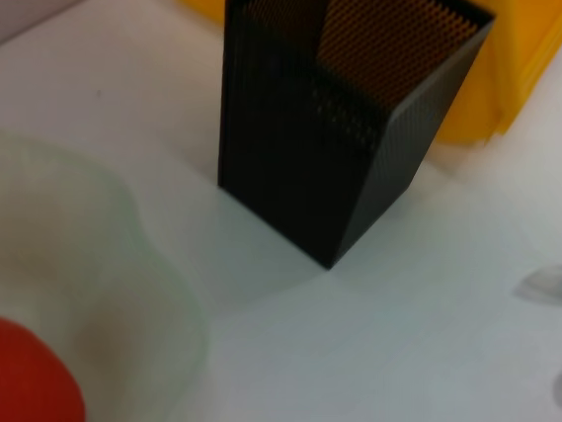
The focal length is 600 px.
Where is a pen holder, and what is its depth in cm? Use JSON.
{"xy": [330, 125], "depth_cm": 22.6}
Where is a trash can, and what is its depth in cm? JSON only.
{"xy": [532, 54], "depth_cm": 31.9}
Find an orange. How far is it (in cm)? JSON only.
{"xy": [34, 404], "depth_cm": 18.6}
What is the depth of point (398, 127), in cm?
22.4
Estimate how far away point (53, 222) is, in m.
0.250
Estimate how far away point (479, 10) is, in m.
0.243
